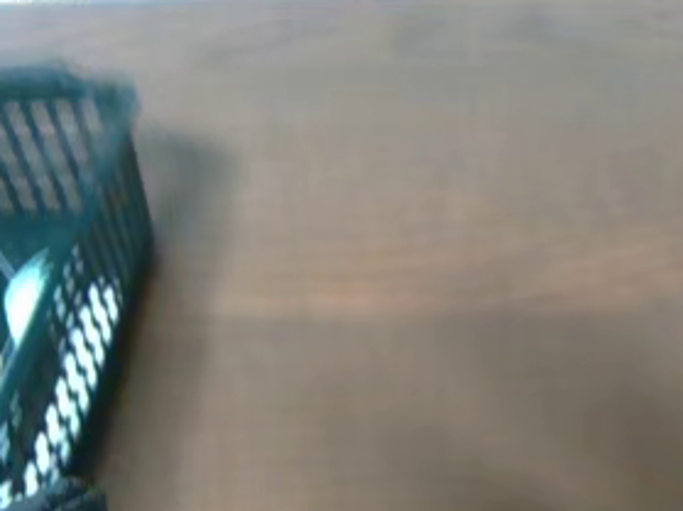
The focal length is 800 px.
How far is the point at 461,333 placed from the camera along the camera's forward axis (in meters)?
0.372

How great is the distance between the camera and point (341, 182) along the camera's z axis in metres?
0.460

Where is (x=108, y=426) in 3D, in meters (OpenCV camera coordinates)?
(-0.098, 0.074, 0.363)

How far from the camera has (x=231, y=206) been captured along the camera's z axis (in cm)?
45.5

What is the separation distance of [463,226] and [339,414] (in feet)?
0.425

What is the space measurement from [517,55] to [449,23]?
6.4cm

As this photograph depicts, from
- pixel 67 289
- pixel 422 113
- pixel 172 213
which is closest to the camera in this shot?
pixel 67 289

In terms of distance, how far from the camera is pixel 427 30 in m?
0.565

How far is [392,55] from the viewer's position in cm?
54.9

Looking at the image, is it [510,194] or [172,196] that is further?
[172,196]

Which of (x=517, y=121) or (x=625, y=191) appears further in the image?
(x=517, y=121)

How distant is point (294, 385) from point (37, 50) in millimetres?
361

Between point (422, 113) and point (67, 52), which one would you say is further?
point (67, 52)

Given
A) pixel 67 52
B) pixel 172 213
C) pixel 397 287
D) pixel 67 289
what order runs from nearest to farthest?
pixel 67 289 → pixel 397 287 → pixel 172 213 → pixel 67 52

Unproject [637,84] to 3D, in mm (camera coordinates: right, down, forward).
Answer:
(193, -112, 494)

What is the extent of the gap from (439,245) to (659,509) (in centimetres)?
17.4

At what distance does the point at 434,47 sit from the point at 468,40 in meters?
0.026

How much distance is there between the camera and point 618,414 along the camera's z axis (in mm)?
329

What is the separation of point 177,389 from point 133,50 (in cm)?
30.3

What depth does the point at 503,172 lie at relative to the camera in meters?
0.449

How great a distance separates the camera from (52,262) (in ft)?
1.027

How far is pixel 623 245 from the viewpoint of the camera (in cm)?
39.6

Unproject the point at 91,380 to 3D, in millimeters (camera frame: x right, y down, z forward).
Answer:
(-102, 53, 353)
